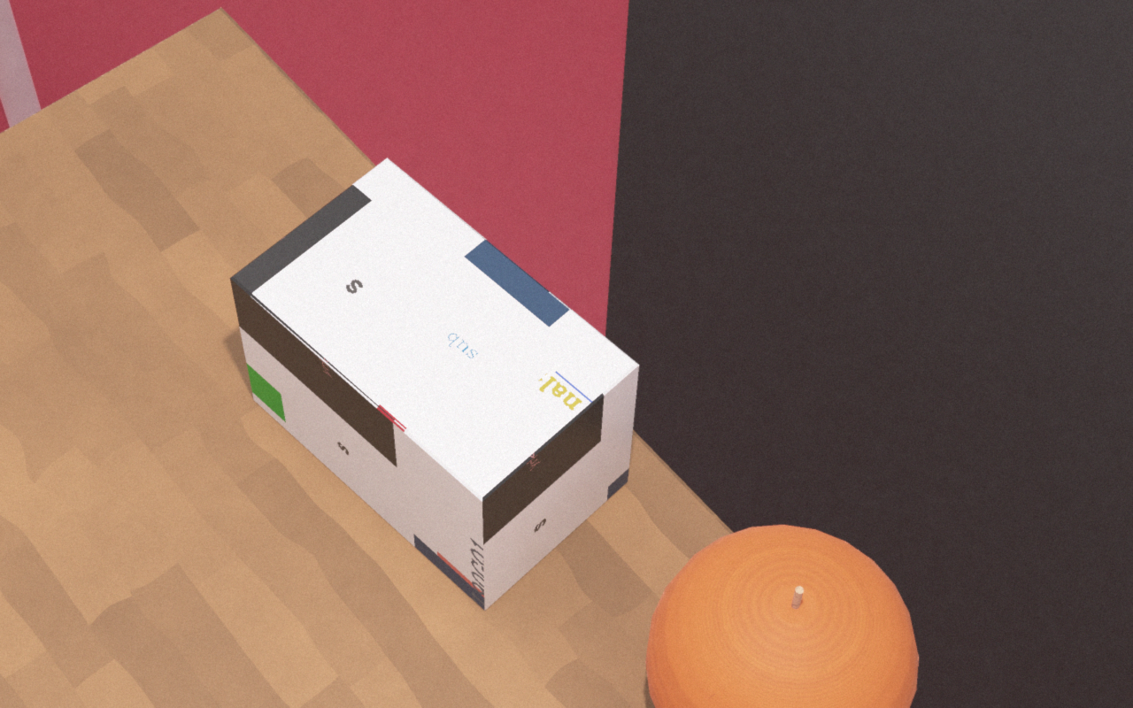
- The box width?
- roughly 13.8 cm
